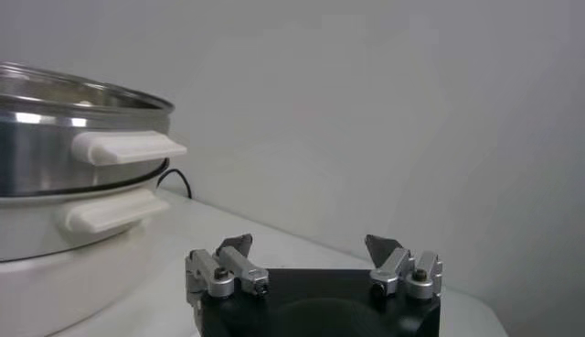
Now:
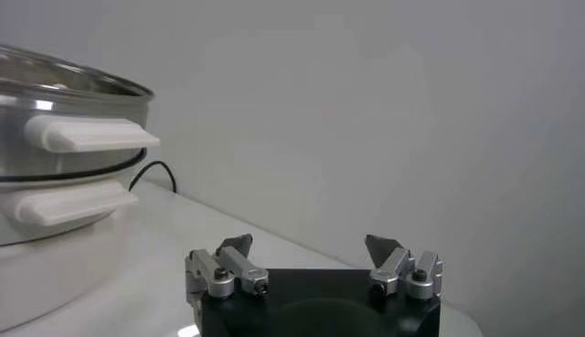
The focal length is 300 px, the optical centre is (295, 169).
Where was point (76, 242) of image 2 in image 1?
[113, 248]
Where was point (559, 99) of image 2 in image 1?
[559, 90]
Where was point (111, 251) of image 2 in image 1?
[142, 256]
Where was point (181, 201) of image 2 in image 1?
[196, 206]
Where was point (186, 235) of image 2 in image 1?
[205, 239]
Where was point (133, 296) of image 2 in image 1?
[164, 297]
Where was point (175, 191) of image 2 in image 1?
[190, 197]
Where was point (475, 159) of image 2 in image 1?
[480, 152]
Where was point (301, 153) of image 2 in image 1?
[311, 154]
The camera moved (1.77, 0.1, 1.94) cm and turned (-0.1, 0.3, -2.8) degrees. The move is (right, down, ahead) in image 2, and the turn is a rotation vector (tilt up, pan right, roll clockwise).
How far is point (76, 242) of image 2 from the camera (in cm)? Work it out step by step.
Same point in image 1: (113, 248)
Lens distortion: small
Corrected for the turn = (113, 248) rotated by (0.1, -0.3, 2.8) degrees = (107, 239)
Shift in x = 107 - 76 = 31 px
Pixels from centre = 107 - 295 = -188 px
Depth = (focal length * move right - pixels from centre * move ahead) / shift = (300 * 1.77 - (-188) * 1.94) / 31 = (531 - (-364.72)) / 31 = 895.72 / 31 = 28.9 cm
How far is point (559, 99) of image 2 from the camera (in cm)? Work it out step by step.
Same point in image 1: (559, 90)
Lens distortion: small
Corrected for the turn = (559, 90) rotated by (0.1, -0.3, 2.8) degrees = (560, 103)
Shift in y = 103 - 99 = 4 px, too small to triangulate
Depth by eye: about 42.3 cm
